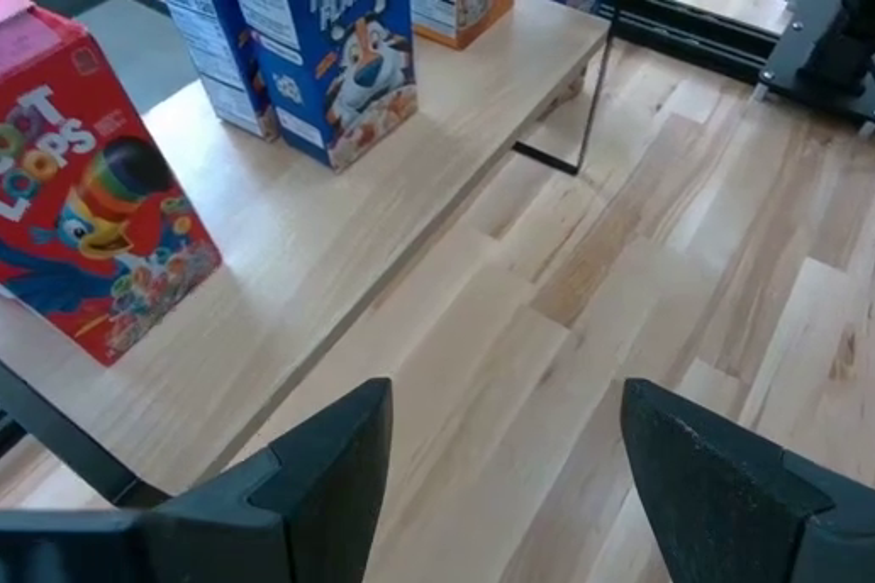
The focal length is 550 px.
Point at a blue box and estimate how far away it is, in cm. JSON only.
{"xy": [334, 43], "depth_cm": 25.3}
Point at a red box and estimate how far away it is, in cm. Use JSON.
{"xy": [60, 217], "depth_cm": 19.2}
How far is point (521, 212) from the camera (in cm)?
49.0
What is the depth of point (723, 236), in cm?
47.5
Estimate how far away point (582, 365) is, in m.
0.41
